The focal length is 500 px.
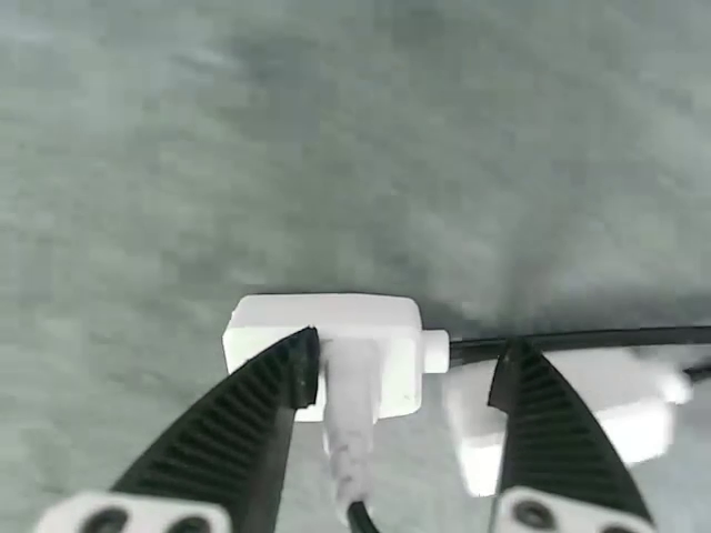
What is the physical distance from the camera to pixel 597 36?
109 mm

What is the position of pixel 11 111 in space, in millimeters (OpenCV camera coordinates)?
(-80, -35, 113)

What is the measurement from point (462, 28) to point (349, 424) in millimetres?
90

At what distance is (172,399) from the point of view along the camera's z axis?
0.491 feet

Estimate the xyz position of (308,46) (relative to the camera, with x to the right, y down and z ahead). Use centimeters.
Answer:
(-1.2, -4.7, 10.6)

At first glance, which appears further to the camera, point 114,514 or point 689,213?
point 689,213

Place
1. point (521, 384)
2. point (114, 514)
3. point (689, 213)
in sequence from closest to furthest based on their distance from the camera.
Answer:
1. point (114, 514)
2. point (521, 384)
3. point (689, 213)

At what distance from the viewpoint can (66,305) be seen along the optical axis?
5.34 inches

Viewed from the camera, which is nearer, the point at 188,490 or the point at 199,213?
the point at 188,490

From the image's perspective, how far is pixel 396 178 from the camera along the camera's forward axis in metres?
0.121

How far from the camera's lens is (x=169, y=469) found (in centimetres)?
8.1

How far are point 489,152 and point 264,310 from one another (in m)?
0.070

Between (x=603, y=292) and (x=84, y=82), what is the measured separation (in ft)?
0.451

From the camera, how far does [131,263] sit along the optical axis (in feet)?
0.427

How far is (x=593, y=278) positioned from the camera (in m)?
0.135

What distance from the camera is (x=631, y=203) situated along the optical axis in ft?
0.413

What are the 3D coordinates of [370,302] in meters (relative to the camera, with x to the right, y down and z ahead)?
(0.001, 0.010, 0.136)

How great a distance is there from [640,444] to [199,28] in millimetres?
151

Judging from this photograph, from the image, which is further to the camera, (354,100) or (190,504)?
(354,100)

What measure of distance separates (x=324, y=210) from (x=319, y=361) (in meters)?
0.038

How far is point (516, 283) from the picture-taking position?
0.136m

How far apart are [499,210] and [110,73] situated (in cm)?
9.5

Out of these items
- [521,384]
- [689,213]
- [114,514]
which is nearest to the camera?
[114,514]
